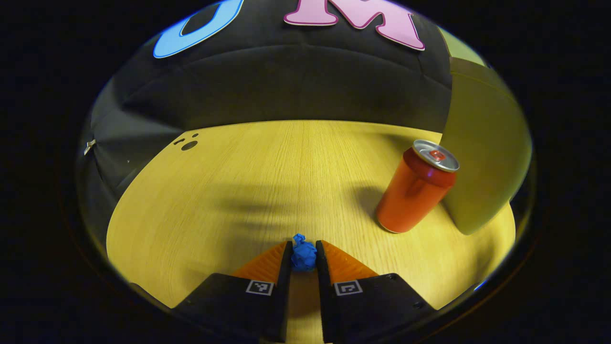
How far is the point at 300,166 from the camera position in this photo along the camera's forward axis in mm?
273

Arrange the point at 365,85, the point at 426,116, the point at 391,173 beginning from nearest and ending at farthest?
the point at 391,173 < the point at 365,85 < the point at 426,116

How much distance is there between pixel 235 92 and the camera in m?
0.328

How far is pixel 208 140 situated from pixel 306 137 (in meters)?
0.282

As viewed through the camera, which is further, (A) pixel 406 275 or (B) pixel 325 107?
(B) pixel 325 107

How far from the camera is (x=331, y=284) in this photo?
0.219 feet

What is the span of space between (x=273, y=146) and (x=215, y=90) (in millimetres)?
268

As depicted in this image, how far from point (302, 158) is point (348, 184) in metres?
0.105

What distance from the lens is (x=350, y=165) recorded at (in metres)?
0.278

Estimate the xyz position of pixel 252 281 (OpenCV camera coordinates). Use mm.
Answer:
(-31, 66, 62)

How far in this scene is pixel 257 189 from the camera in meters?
0.225

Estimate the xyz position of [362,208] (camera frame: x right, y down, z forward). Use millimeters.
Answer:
(74, 51, 199)

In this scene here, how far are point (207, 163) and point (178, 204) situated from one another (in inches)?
4.98

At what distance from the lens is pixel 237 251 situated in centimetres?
14.5

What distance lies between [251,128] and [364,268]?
45.6 centimetres

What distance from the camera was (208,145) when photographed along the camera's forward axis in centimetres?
34.4

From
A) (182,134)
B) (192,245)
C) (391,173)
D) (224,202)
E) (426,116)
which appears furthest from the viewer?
(182,134)

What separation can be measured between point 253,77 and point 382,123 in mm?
410

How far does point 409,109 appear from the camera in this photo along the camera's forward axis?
36.5 centimetres

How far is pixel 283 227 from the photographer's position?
0.176 m

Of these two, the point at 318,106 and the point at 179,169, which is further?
the point at 318,106

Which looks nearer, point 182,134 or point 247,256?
point 247,256

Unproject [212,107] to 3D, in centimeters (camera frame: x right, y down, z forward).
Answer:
(-29.3, -23.5, 36.0)
